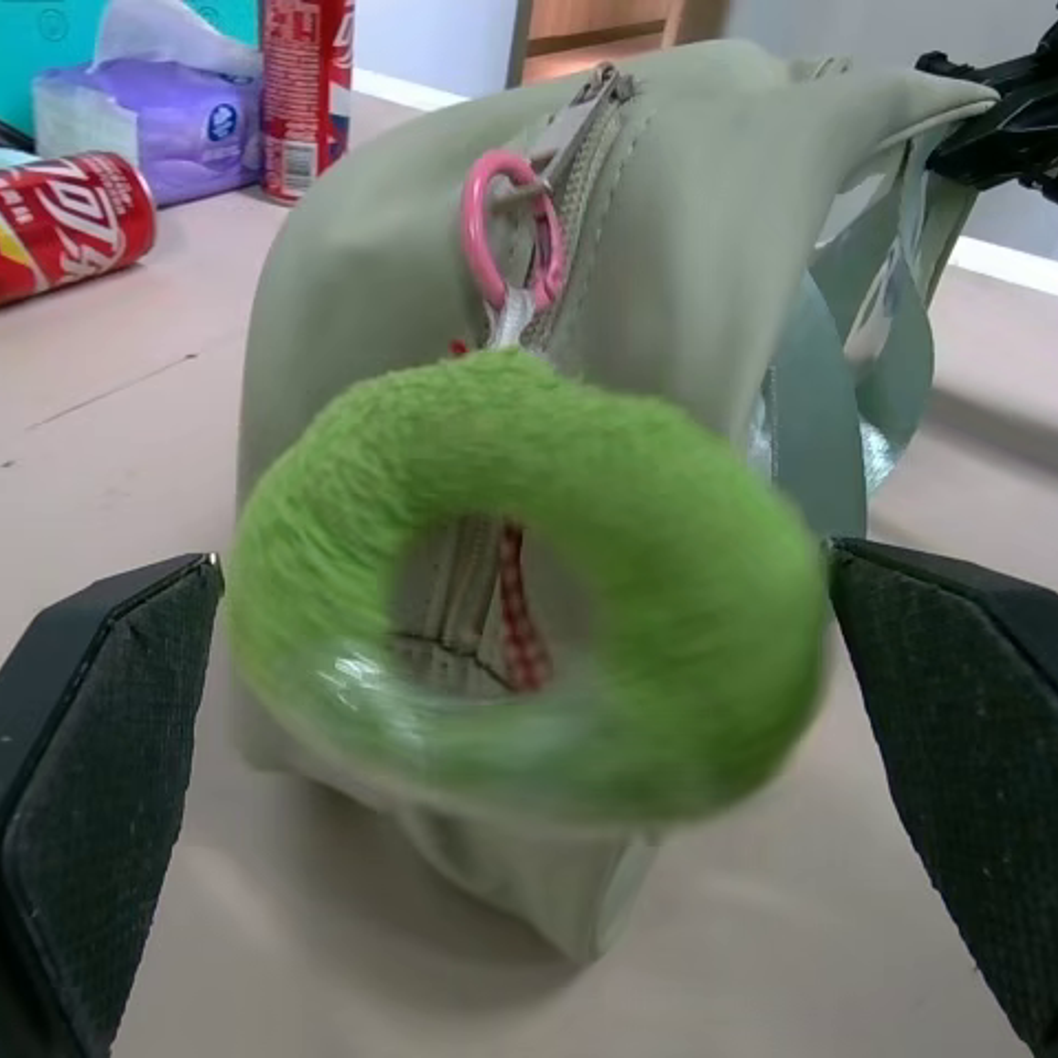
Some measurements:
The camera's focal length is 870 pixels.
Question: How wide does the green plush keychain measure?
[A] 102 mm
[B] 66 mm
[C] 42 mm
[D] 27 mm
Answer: [B]

